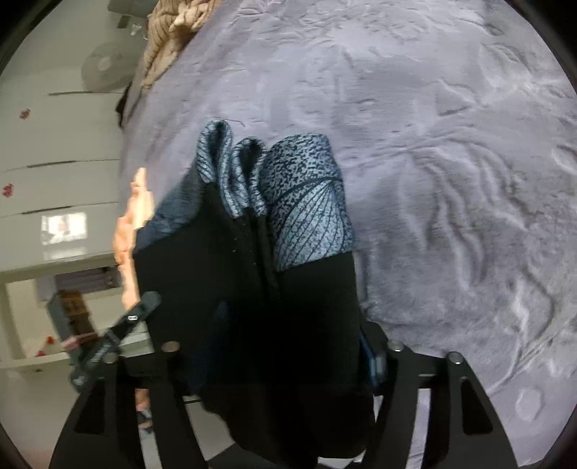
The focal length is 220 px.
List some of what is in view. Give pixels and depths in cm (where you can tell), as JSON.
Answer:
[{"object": "pants", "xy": [259, 281], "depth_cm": 7.8}, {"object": "fan", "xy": [104, 69]}, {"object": "bedspread", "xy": [450, 180], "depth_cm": 6.5}]

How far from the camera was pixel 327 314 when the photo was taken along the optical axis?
2.70 inches

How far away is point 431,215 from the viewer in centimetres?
7.4

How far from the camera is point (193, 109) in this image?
0.689ft

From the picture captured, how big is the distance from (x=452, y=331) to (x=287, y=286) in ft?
0.26

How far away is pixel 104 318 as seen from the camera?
208.4cm

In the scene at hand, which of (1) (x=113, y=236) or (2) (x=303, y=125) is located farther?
(1) (x=113, y=236)

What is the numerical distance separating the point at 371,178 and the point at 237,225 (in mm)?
64

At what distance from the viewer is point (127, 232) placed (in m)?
0.47

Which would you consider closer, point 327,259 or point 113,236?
point 327,259

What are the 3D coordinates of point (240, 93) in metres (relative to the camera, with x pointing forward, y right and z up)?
(0.152, -0.036, 0.128)

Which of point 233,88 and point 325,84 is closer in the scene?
point 325,84

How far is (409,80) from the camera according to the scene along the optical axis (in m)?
0.07

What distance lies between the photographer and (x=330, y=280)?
0.223 ft

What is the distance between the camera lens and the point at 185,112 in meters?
0.23

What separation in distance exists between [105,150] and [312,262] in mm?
1938

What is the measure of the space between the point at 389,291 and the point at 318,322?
4.5 cm

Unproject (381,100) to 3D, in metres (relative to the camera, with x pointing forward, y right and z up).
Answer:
(0.084, 0.048, 0.071)
